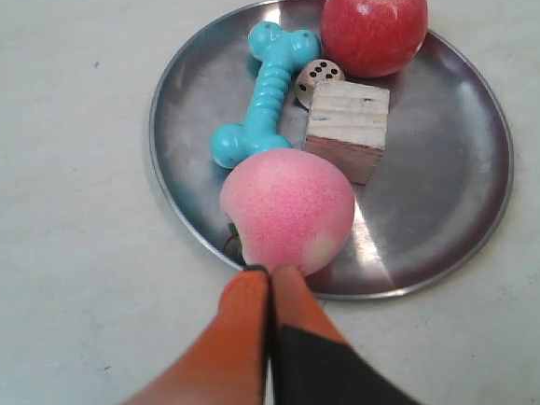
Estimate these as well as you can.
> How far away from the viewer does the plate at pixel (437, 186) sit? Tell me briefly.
Maybe 33.2 cm.
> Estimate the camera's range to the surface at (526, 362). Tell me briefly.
Approximately 28.4 cm.
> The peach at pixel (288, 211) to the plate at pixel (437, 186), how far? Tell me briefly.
That's roughly 14.5 cm.
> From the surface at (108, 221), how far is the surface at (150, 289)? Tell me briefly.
Best guess: 5.6 cm.
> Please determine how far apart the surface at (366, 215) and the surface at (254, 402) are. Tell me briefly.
roughly 26.3 cm
